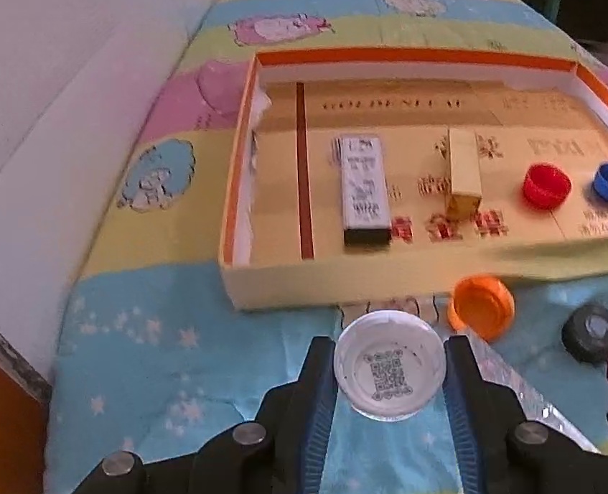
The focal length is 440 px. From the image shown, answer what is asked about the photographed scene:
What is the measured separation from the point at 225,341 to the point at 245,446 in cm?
11.8

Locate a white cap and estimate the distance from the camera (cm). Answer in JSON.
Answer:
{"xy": [390, 366], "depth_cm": 11.6}

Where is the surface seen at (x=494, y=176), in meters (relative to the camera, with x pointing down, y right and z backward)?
(-0.045, 0.120, -0.259)

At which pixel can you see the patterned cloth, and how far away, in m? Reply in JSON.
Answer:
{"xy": [254, 366], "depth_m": 0.187}

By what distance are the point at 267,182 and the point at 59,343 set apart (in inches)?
6.04

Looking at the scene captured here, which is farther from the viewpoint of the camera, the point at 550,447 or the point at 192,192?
the point at 192,192

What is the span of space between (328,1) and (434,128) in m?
0.365

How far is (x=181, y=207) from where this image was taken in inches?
10.21

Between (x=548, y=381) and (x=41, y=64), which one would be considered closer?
(x=548, y=381)

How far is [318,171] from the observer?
0.876ft

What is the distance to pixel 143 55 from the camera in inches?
13.75

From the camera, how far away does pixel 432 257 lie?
184 millimetres

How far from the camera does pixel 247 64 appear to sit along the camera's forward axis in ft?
1.297

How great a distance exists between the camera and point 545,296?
0.198m

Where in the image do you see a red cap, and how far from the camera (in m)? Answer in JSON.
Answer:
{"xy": [546, 184], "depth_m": 0.248}

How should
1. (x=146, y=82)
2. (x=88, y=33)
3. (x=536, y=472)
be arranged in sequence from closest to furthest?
(x=536, y=472)
(x=88, y=33)
(x=146, y=82)

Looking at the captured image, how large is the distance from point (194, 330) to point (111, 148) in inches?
6.54

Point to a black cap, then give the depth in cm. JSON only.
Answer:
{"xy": [591, 332], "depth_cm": 17.0}

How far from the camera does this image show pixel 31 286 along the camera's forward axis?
0.194 metres

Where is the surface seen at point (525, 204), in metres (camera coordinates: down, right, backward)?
(-0.025, 0.133, -0.243)

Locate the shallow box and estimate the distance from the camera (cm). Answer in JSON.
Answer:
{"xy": [369, 283], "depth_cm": 19.5}

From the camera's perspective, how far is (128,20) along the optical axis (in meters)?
0.307
